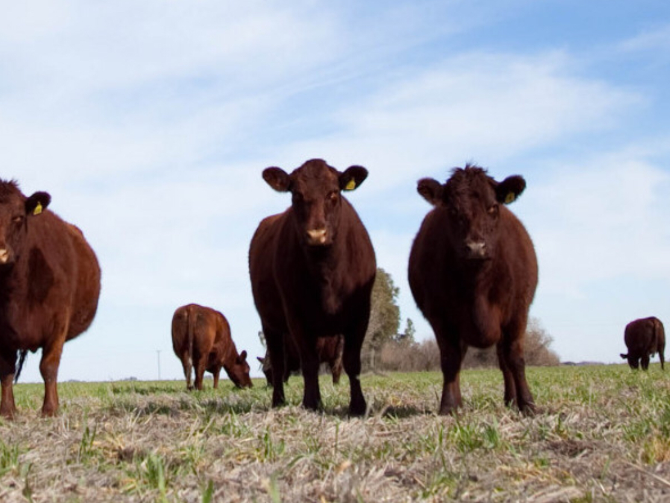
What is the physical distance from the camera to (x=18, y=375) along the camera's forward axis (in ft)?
33.3

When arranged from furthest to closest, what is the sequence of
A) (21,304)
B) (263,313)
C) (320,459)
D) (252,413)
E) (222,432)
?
(263,313) → (21,304) → (252,413) → (222,432) → (320,459)

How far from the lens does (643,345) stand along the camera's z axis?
3115 cm

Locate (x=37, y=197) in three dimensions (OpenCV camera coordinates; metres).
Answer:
(-2.88, -0.52, 8.80)

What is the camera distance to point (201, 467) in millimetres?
4447

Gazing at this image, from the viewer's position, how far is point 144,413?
26.1 feet

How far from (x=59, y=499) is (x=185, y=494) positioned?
53 centimetres

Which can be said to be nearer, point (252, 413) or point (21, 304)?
point (252, 413)

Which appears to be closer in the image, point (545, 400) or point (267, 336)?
point (545, 400)

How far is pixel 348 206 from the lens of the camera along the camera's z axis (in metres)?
9.31

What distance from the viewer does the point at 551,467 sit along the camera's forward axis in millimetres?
4546

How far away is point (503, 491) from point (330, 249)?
4652 millimetres

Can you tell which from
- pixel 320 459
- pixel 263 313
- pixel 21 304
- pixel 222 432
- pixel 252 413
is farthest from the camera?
pixel 263 313

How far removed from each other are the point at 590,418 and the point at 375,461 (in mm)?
2387

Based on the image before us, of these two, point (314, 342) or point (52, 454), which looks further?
point (314, 342)

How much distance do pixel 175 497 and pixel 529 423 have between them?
118 inches

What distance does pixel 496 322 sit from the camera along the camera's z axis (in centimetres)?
800

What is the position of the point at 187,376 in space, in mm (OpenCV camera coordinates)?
(-3547, 2984, 21865)

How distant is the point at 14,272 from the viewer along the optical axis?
8.45m

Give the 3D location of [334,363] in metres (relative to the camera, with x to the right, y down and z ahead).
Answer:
(-0.01, 1.34, 10.98)

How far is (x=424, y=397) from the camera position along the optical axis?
10.7 metres

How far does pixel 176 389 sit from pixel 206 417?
569 inches

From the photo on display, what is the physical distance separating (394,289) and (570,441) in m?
64.8
